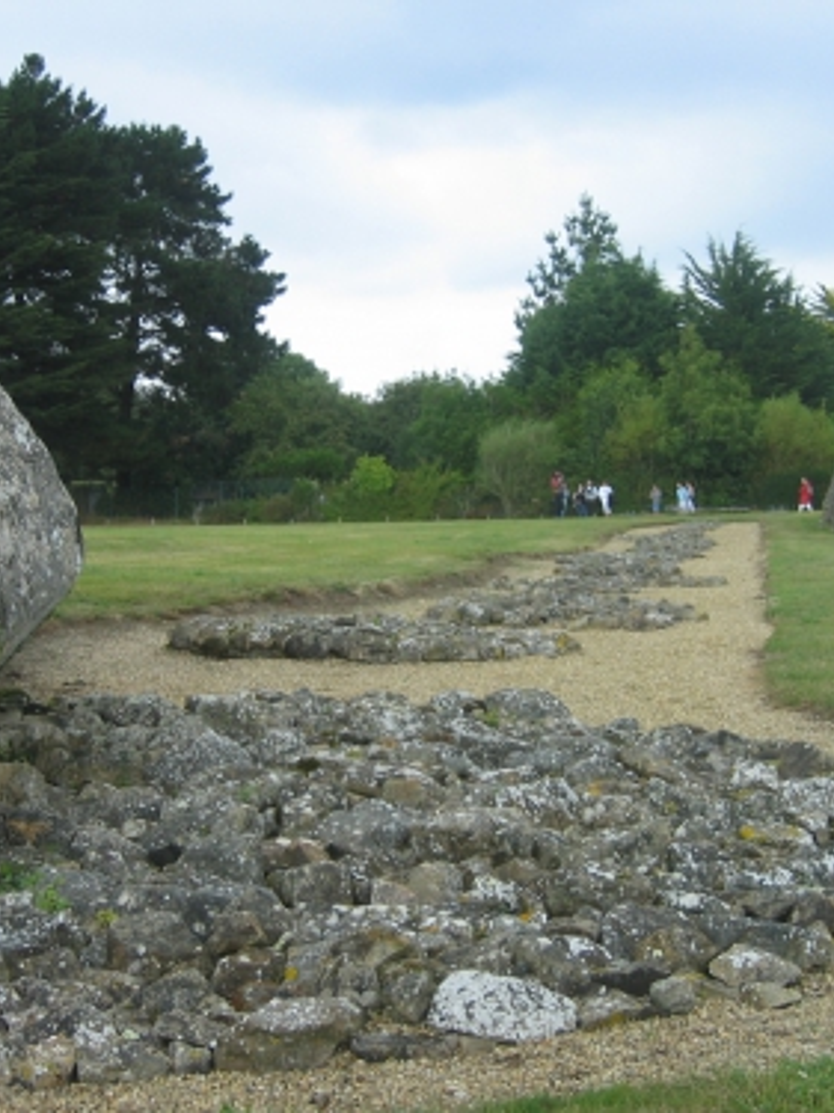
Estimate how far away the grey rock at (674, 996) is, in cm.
502.0
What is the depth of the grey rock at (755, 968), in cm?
532.4
